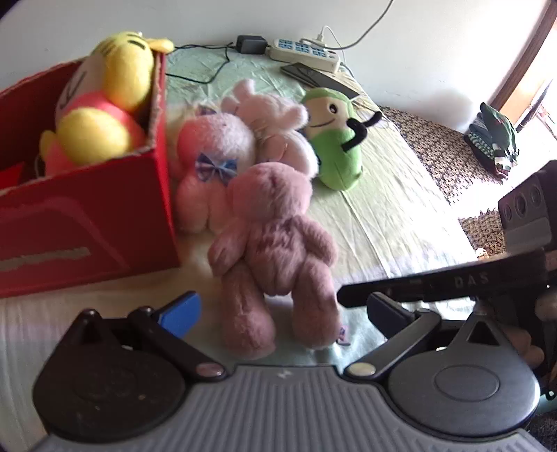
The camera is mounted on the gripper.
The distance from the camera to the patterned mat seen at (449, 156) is 723 millimeters.
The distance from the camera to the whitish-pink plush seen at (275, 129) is 241 millimeters.
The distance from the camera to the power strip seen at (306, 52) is 495 millimeters.
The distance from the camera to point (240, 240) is 176 millimeters.
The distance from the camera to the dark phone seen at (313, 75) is 471 millimeters.
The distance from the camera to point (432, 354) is 61 millimeters.
